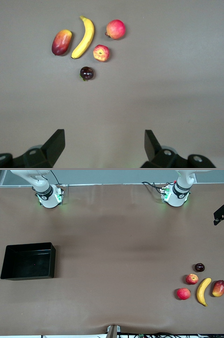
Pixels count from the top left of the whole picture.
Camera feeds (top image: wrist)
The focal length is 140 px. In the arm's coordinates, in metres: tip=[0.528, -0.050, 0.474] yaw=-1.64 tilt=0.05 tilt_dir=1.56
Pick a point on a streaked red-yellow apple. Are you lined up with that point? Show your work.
Streaked red-yellow apple: pixel (101, 53)
Going straight down, the gripper lands at: (115, 89)
Error right in the image ≈ -0.056 m
Error up in the image ≈ 0.158 m
Image right, in the arm's axes = (cos(yaw), sin(yaw)) = (cos(-1.64), sin(-1.64)) = (-0.069, -0.998)
Image up, in the arm's axes = (-sin(yaw), cos(yaw)) = (0.998, -0.069)
Move = error right * image right + error up * image up = -0.056 * (-0.069, -0.998) + 0.158 * (0.998, -0.069) = (0.162, 0.045) m
New position = tip + move = (0.528, -0.050) + (0.162, 0.045) = (0.690, -0.005) m
Distance to move = sqrt(0.162^2 + 0.045^2) = 0.168 m
Lined up (within 0.02 m)? 0.168 >= 0.02, so no
